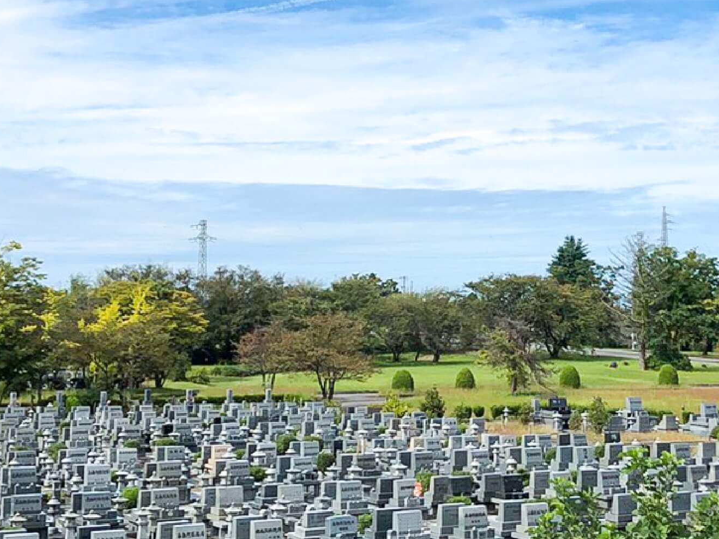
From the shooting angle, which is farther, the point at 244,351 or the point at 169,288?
the point at 169,288

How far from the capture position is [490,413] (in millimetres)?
45390

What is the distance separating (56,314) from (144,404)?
1241 cm

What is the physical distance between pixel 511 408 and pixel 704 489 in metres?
22.3

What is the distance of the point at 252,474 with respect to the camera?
89.0 ft

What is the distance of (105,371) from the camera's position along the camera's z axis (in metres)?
51.3

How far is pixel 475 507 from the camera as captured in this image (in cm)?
1958

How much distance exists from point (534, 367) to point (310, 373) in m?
13.8

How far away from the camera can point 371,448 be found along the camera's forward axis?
31708mm

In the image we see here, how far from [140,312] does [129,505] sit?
3611 centimetres

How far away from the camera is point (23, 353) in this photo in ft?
157

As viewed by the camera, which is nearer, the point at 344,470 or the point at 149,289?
the point at 344,470

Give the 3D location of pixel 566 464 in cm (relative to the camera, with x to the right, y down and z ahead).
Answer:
(501, 473, 2810)

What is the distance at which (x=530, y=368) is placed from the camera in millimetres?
53890

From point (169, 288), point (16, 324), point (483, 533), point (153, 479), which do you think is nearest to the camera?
point (483, 533)

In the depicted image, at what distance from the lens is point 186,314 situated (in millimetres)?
65576

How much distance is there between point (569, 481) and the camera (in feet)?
27.3

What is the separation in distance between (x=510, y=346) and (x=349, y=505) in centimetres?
3266

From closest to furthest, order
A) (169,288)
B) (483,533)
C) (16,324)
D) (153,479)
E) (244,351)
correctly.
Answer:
1. (483,533)
2. (153,479)
3. (16,324)
4. (244,351)
5. (169,288)

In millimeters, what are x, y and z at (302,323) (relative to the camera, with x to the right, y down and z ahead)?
(-3466, 3327, 71155)

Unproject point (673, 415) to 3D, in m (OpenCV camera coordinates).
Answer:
(11.39, 5.28, 42.11)

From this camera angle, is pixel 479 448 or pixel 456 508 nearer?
pixel 456 508

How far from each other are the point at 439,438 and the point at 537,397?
52.1 ft
